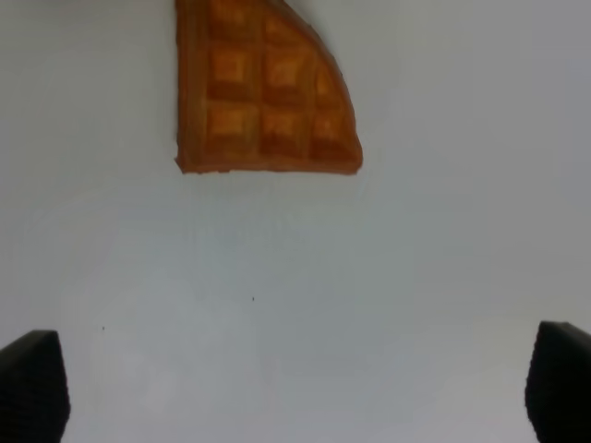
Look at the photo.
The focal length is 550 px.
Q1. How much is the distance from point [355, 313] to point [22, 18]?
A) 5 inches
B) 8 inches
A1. B) 8 inches

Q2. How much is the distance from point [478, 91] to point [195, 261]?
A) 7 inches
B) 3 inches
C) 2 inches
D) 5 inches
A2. A) 7 inches

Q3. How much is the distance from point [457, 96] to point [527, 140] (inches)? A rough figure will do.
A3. 2 inches

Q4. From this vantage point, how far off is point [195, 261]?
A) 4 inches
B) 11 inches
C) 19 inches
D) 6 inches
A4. B) 11 inches

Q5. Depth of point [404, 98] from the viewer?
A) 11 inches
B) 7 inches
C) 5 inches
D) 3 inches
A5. A) 11 inches

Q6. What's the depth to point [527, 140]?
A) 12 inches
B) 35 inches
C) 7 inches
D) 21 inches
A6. A) 12 inches

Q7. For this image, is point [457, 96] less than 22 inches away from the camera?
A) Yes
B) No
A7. A) Yes

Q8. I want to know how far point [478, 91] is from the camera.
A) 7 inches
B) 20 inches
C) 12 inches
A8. C) 12 inches

